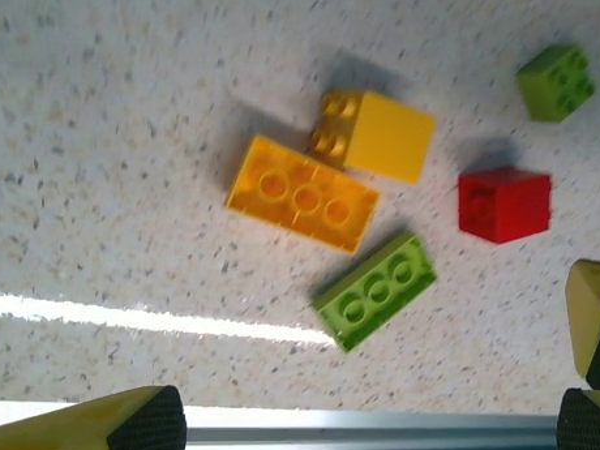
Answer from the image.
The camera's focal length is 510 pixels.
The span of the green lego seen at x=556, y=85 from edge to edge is 3.7 centimeters.
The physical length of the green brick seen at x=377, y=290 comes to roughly 6.3 centimeters.
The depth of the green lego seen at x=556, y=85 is 26.5 centimeters.
